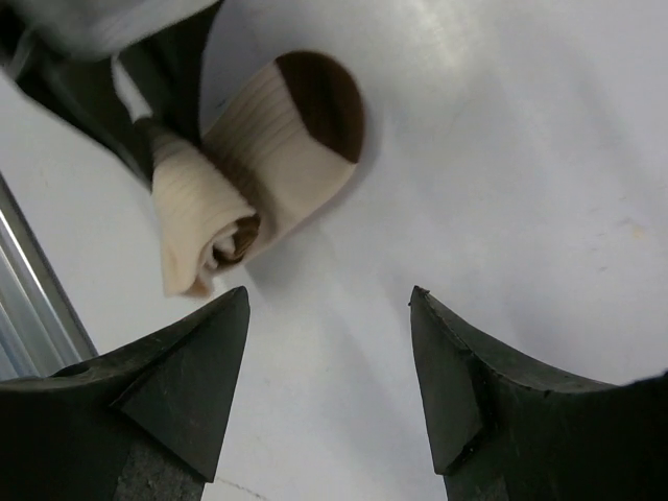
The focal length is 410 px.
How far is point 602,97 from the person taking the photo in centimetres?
18.4

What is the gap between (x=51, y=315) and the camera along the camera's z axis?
12.10 inches

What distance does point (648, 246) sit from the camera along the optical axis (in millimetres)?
188

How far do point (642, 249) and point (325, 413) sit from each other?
0.193 m

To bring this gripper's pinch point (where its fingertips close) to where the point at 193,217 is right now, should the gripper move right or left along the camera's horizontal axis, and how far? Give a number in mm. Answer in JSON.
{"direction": "left", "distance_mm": 64}

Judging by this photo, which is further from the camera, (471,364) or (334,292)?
(334,292)

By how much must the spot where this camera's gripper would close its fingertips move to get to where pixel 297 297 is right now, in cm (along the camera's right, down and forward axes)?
(-2.1, 1.1, 9.7)

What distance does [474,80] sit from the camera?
0.199 meters

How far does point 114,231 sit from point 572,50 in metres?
0.287

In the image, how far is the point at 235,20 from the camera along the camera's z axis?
22.8 centimetres

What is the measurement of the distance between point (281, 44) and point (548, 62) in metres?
0.136

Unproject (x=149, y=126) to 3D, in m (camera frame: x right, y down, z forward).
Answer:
(-0.097, -0.061, 0.205)

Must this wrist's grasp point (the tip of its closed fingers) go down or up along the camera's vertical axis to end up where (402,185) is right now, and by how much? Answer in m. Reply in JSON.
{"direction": "up", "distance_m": 0.052}

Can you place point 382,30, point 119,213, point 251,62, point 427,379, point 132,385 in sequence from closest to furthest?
point 132,385 → point 427,379 → point 382,30 → point 251,62 → point 119,213

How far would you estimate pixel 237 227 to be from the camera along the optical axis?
21.0 cm

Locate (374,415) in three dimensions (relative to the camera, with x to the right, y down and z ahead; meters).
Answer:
(0.019, 0.100, 0.245)

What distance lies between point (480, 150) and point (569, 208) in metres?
0.050

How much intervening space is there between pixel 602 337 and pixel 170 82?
0.236 metres

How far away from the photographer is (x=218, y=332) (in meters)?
0.116

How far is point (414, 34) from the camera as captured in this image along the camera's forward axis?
20.3 centimetres

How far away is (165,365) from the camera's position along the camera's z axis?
0.270 feet

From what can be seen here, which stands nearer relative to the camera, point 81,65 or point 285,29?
point 81,65

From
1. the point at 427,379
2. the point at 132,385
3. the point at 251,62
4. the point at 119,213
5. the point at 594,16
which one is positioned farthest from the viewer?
the point at 119,213

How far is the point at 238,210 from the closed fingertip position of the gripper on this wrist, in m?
0.073

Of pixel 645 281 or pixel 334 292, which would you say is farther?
pixel 334 292

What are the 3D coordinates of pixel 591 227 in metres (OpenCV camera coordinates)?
(0.119, -0.010, 0.194)

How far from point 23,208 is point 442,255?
11.88 inches
